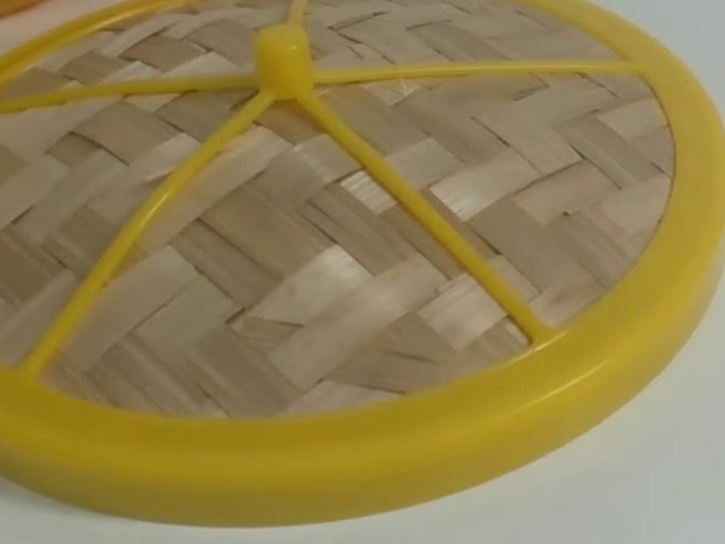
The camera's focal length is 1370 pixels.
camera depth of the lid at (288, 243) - 318 millimeters
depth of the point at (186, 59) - 382 millimeters
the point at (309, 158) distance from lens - 335 millimeters
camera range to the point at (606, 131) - 351 millimeters
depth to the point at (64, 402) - 300 millimeters
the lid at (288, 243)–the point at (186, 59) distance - 87 millimeters
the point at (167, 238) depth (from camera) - 326 millimeters
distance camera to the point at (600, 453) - 295 millimeters
